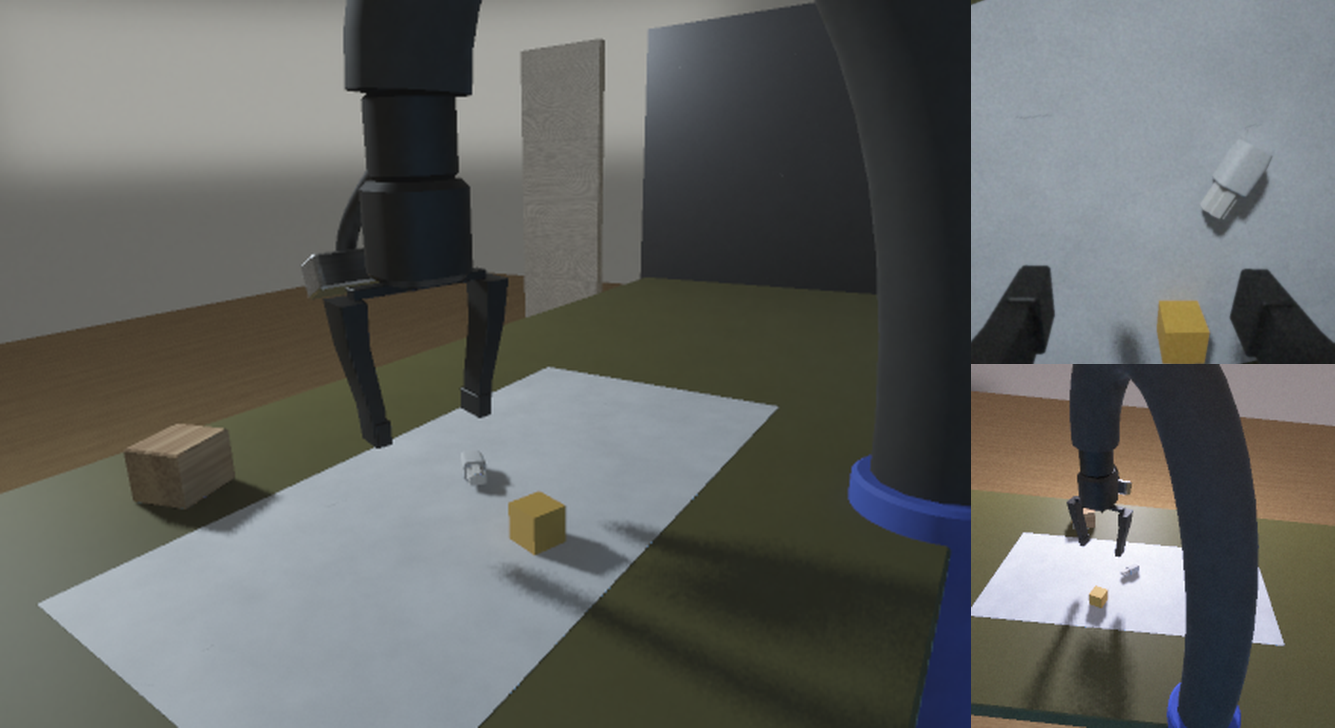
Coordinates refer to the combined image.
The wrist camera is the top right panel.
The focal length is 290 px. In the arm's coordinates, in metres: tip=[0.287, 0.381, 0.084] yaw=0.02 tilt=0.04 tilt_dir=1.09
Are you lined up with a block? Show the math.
Block: pixel (1182, 333)
Where the gripper would land: (1132, 215)
Error right in the picture: about 0.027 m
Error up in the picture: about -0.058 m
Picture right, in the arm's axes = (cos(yaw), sin(yaw)) = (cos(0.02), sin(0.02)) = (1.000, 0.020)
Picture up, in the arm's axes = (-sin(yaw), cos(yaw)) = (-0.020, 1.000)
Move = error right * picture right + error up * picture up = 0.027 * (1.000, 0.020) + (-0.058) * (-0.020, 1.000) = (0.028, -0.057) m
Goal = tip + move = (0.287, 0.381) + (0.028, -0.057) = (0.315, 0.324) m
Distance to move = sqrt(0.028^2 + (-0.057)^2) = 0.064 m
Lined up (within 0.02 m)? 0.064 >= 0.02, so no
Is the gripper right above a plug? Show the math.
Plug: pixel (1235, 177)
Where the gripper would land: (1132, 215)
Error right in the picture: about 0.045 m
Error up in the picture: about 0.027 m
Picture right, in the arm's axes = (cos(yaw), sin(yaw)) = (cos(0.02), sin(0.02)) = (1.000, 0.020)
Picture up, in the arm's axes = (-sin(yaw), cos(yaw)) = (-0.020, 1.000)
Move = error right * picture right + error up * picture up = 0.045 * (1.000, 0.020) + 0.027 * (-0.020, 1.000) = (0.044, 0.028) m
Goal = tip + move = (0.287, 0.381) + (0.044, 0.028) = (0.331, 0.409) m
Distance to move = sqrt(0.044^2 + 0.028^2) = 0.052 m
Lined up (within 0.02 m)? 0.052 >= 0.02, so no
